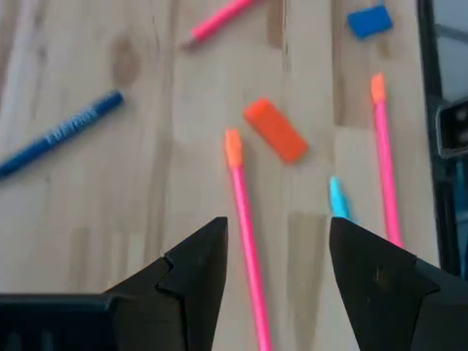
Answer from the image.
If a second camera were placed far out along the first camera's view direction, facing back at it, which object would it see as more distant, the blue eraser or the blue crayon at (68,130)?
(A) the blue eraser
(B) the blue crayon
Answer: (B) the blue crayon
Rotate the picture so its left edge becomes the top. Is the blue crayon now above or below the orange eraser cap at (377,82)?
(A) above
(B) below
Answer: (A) above
If you reflected this image in a mirror held along its side edge, would the reflection show the blue crayon to the right or left of the blue eraser?
(A) left
(B) right
Answer: (B) right
Scanning the picture right to left like Arabic text, which would you reach first, the blue eraser or the orange eraser block at (265,118)?
(A) the orange eraser block
(B) the blue eraser
Answer: (B) the blue eraser
Which direction in the picture, left or right, would the orange eraser cap at (377,82) travel if it were pushed directly toward the gripper?
(A) right
(B) left
Answer: (B) left
